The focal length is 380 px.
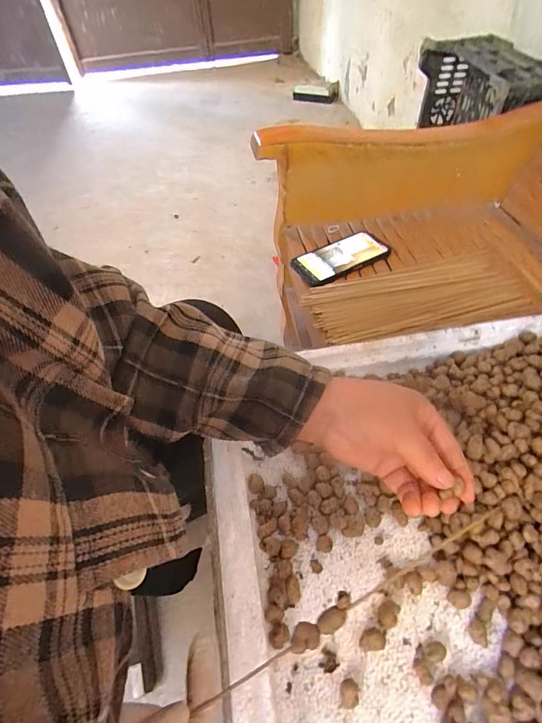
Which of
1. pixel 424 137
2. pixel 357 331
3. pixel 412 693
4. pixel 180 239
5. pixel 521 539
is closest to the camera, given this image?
pixel 412 693

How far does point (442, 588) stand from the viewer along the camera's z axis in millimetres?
318

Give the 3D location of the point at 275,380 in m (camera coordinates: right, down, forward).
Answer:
(0.003, 0.014, 0.272)

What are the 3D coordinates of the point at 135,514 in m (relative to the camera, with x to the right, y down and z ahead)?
(-0.060, 0.068, 0.166)

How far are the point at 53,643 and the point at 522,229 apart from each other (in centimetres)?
84.6

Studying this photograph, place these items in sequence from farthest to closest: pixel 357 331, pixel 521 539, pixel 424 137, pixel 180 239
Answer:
pixel 180 239 → pixel 424 137 → pixel 357 331 → pixel 521 539

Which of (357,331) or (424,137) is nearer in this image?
(357,331)

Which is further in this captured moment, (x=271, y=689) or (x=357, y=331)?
(x=357, y=331)

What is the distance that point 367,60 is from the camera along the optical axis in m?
1.799

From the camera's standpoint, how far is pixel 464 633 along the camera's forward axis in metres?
0.298

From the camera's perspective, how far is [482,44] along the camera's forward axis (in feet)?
2.823

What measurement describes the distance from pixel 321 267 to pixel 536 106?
0.486 metres

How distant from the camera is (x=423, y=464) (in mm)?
262

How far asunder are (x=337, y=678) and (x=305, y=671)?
2.4 centimetres

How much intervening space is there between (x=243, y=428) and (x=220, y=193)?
1.532 m

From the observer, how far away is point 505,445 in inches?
13.68

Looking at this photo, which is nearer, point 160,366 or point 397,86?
point 160,366

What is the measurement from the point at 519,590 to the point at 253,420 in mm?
250

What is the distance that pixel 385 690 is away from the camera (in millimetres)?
280

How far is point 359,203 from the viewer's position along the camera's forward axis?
2.440 feet

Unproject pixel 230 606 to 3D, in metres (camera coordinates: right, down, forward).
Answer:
(-0.031, 0.188, 0.288)

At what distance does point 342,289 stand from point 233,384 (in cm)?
38.3

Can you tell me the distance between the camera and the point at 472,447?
1.136ft
